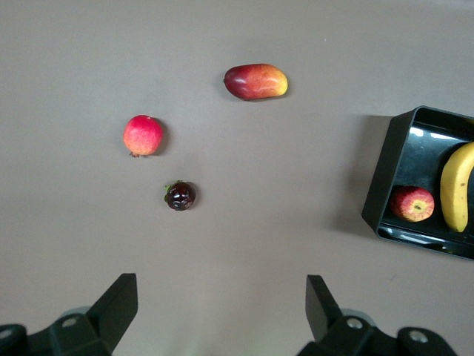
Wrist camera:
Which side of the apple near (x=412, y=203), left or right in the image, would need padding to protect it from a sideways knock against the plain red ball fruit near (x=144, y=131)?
Left
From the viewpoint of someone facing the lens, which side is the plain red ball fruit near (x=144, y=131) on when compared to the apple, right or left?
Right
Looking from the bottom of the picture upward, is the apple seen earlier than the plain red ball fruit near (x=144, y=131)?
Yes
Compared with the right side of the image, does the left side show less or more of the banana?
Less
